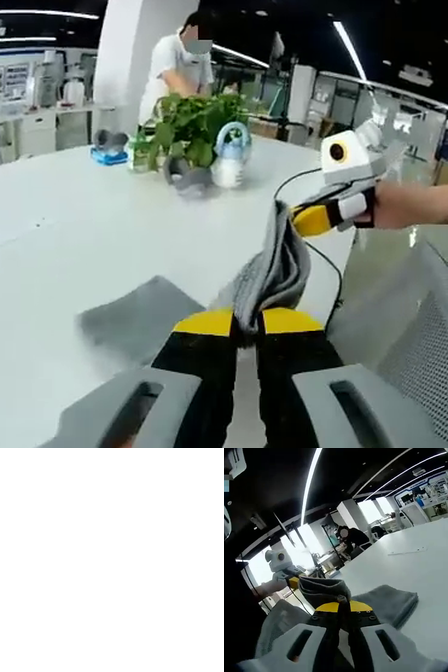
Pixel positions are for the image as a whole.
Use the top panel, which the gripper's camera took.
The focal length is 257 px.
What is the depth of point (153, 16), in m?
2.723
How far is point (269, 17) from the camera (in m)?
3.741
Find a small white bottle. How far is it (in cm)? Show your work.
Position in the image: (231, 151)
Edge pixels: (231, 187), (234, 122)
Size in pixels = √((234 − 231)² + (187 − 122)²) = 65 px
Real size ≈ 20.5 cm
Distance from the camera = focal length × real size / size in pixels = 257 × 20.5 / 65 = 81.1 cm
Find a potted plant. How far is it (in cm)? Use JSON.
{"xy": [185, 133], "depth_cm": 75.6}
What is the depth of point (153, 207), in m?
0.619
